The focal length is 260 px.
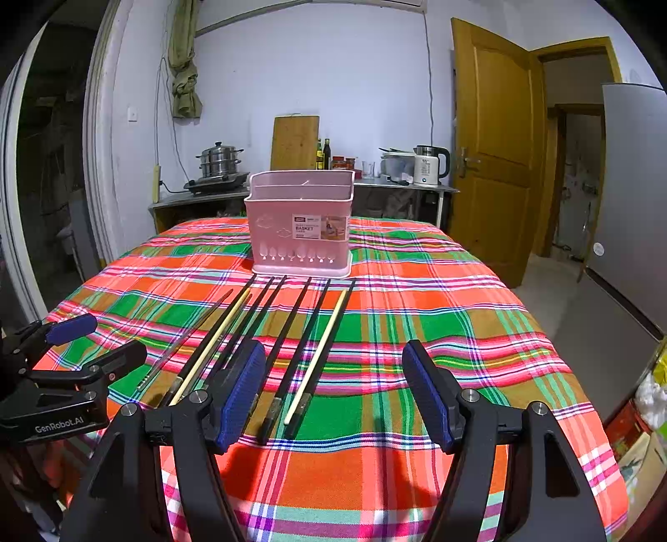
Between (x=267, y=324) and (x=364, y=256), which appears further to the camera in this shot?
(x=364, y=256)

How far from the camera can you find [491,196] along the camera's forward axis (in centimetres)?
135.6

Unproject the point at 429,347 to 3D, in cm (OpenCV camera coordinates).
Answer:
(9.0, 6.2, 21.8)

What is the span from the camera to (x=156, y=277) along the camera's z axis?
343 millimetres

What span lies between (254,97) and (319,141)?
0.581 meters

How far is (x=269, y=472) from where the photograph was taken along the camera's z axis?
11.7 cm

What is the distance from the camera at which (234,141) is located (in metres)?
1.515

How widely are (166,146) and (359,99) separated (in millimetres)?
1313

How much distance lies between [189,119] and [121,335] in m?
1.882

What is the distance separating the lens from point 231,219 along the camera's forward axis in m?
0.665

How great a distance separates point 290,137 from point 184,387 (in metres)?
1.680

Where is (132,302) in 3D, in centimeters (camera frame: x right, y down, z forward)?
(-27.8, 3.1, 28.0)

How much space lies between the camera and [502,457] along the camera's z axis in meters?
0.113

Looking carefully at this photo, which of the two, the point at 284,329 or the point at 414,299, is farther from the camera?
the point at 414,299

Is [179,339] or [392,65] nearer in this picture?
[179,339]

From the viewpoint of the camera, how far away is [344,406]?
0.168 m

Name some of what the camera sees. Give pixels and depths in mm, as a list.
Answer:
- electric kettle [429, 166]: 1212 mm
- plaid tablecloth [437, 333]: 236 mm

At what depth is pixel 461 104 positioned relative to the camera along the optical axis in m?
1.110
